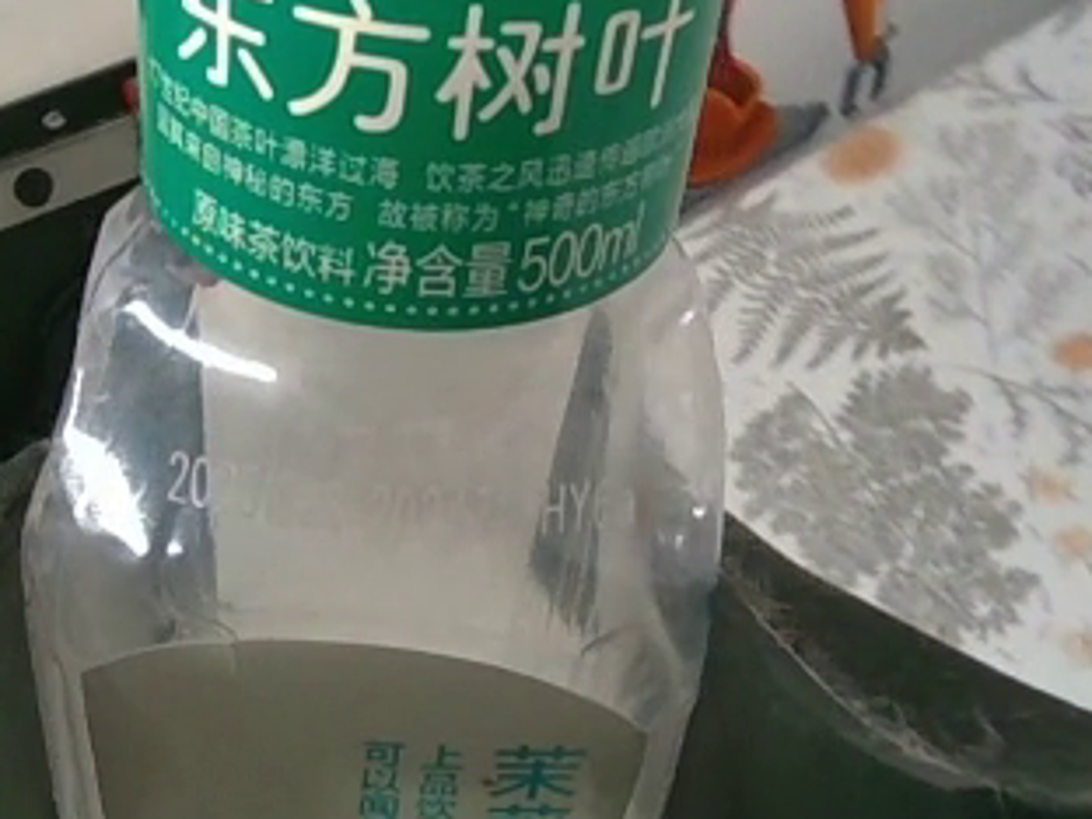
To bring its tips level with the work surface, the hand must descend 41.4 centimetres.
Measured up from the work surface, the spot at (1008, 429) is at 0.0 centimetres.
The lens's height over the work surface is 51.5 centimetres.
